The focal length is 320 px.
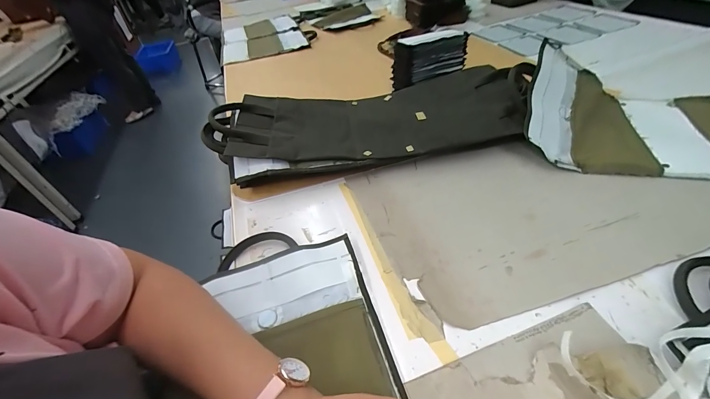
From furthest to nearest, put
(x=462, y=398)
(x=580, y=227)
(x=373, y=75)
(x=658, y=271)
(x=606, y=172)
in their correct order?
(x=373, y=75) > (x=606, y=172) > (x=580, y=227) > (x=658, y=271) > (x=462, y=398)

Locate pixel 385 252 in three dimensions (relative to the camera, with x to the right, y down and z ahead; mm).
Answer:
(40, 70, 419)

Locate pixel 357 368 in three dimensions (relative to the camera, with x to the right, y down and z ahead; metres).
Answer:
(0.002, 0.164, 0.309)

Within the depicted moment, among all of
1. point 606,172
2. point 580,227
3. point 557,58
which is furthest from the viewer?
point 557,58

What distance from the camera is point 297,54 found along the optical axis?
3.583 feet

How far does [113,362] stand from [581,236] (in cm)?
49.9

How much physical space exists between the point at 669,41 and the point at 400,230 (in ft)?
3.136

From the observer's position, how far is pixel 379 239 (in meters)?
0.439

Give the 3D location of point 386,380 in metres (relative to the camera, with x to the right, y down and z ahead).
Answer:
(0.029, 0.170, 0.299)

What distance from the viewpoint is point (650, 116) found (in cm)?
58.9

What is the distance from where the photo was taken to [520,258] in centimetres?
39.7

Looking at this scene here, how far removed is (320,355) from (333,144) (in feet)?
1.098

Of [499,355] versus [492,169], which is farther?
[492,169]

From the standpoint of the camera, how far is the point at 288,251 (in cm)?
41.0

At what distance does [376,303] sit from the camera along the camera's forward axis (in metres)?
0.363

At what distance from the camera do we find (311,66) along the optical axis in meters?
1.083

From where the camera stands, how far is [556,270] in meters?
0.376

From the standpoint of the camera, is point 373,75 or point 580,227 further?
point 373,75

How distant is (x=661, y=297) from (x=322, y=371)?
36.6 centimetres

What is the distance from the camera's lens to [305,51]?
1090mm

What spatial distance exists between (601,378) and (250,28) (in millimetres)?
1549

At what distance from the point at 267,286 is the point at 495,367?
0.261 metres

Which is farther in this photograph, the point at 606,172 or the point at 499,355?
the point at 606,172
